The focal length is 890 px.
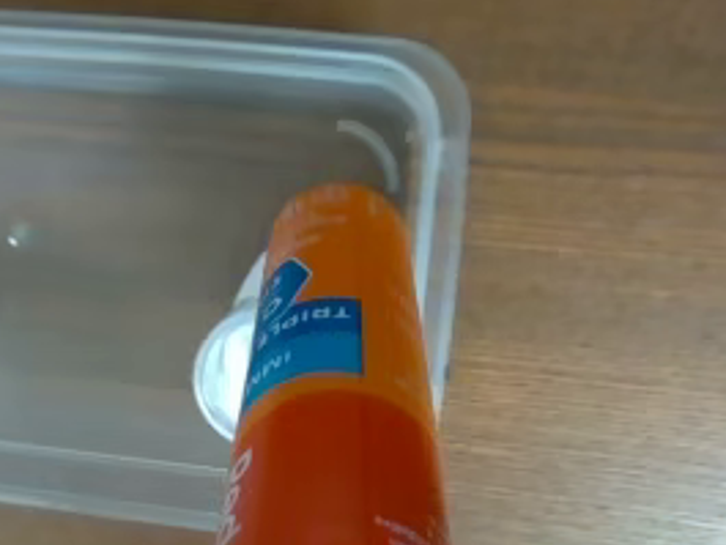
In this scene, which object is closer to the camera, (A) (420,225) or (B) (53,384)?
(A) (420,225)

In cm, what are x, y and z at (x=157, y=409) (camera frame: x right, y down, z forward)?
(-8.1, 5.4, 34.1)

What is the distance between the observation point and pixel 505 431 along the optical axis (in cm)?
33.2

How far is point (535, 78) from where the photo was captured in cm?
31.8

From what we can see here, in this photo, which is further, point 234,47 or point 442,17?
point 442,17

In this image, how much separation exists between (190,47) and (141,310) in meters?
0.137

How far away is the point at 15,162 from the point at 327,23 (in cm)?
13.0

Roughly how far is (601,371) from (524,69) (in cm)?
11.1

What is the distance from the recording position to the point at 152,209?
0.331 m

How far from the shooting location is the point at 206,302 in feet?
1.096

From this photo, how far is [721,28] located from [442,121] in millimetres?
141

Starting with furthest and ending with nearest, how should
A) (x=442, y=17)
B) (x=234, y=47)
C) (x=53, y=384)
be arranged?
(x=53, y=384), (x=442, y=17), (x=234, y=47)

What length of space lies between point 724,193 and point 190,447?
0.707 ft

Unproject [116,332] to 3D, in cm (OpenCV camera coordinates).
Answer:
(-9.6, 2.3, 33.8)

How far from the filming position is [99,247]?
334mm

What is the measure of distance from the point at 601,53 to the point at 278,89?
4.45 inches

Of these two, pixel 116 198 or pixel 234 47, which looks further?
pixel 116 198

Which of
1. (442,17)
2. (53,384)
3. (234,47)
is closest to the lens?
(234,47)

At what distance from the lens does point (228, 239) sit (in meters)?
0.331

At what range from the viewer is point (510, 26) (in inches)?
12.45

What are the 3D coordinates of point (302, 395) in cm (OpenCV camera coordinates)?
(-0.7, 1.4, 10.3)

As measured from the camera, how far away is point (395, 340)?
0.379ft

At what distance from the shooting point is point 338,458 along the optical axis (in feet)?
0.303
